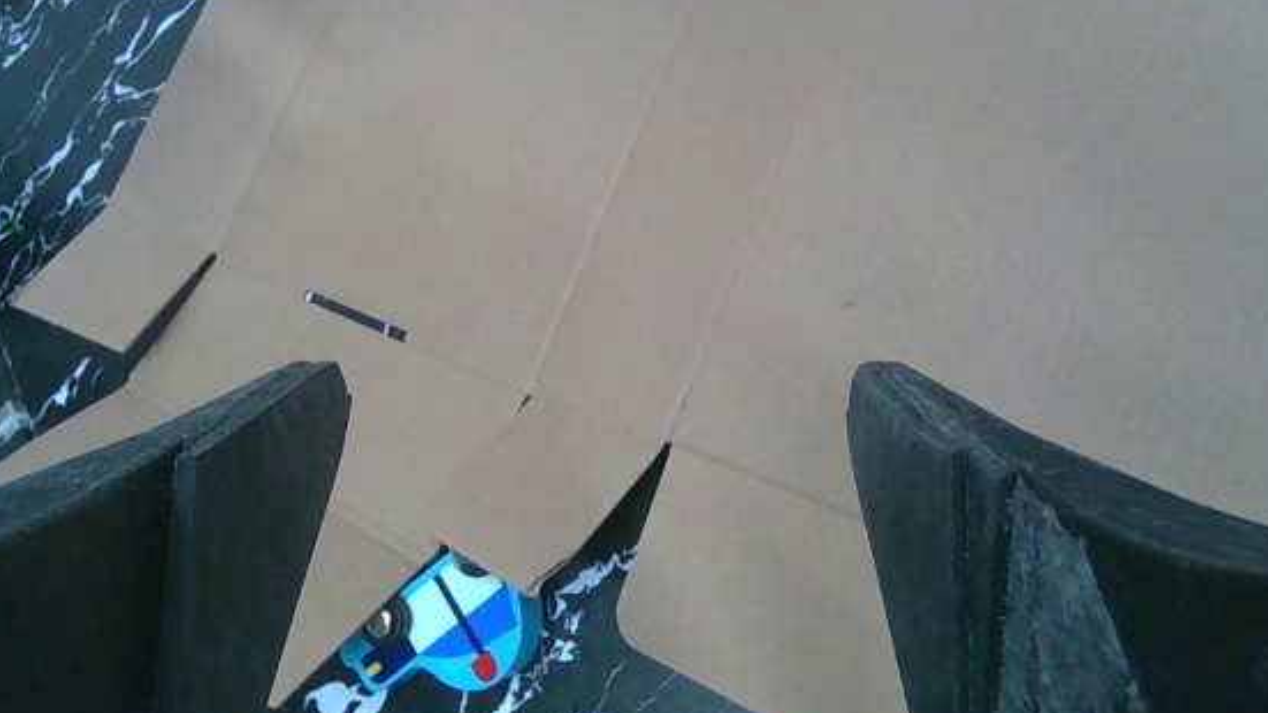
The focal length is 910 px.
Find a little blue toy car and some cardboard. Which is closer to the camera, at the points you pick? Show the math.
Little blue toy car: at (461, 626), depth ≈ 27.8 cm
Cardboard: at (691, 90), depth ≈ 31.9 cm
Compare the depths: 27.8 < 31.9
Closer: little blue toy car
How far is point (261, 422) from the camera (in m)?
0.114
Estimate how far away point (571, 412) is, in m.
0.301
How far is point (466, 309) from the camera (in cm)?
33.3
